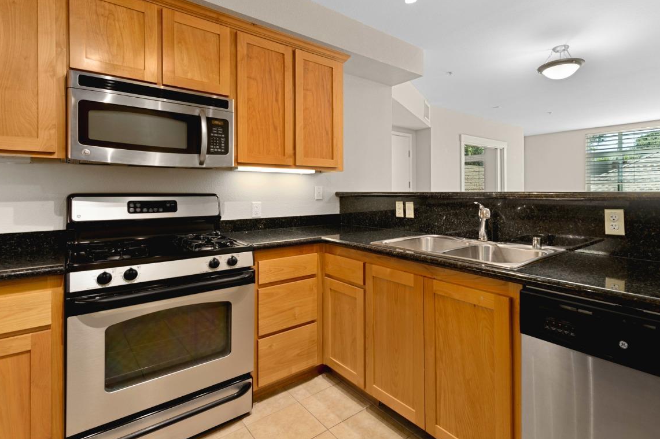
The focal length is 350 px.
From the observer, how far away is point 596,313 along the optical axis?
3.40 feet

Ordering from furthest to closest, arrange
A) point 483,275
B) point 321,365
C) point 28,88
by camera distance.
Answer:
point 321,365, point 28,88, point 483,275

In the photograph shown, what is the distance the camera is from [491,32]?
109 inches

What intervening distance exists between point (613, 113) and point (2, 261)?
7391 mm

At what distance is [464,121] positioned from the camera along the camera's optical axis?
19.2ft

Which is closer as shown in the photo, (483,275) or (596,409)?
(596,409)

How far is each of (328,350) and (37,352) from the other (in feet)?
4.62

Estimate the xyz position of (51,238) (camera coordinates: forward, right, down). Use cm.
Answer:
(206, -143, 9)

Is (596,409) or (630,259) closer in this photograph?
(596,409)

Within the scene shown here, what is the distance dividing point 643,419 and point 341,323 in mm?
1491

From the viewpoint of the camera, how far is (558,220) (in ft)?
5.38

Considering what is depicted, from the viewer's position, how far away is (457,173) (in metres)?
5.72

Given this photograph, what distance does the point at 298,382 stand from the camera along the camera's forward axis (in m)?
2.40

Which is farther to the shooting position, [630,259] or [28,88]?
[28,88]

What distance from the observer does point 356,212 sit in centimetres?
292

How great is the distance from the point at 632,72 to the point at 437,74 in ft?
7.28

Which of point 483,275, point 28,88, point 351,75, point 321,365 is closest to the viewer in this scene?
point 483,275

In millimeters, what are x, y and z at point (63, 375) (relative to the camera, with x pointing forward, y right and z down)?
(1660, -1080, 633)

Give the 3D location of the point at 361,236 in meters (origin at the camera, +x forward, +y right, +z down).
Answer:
(2.34, 0.23, 0.10)

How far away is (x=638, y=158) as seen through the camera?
600 cm

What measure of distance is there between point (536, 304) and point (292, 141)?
1811mm

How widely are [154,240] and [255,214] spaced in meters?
0.72

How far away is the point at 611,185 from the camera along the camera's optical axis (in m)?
6.45
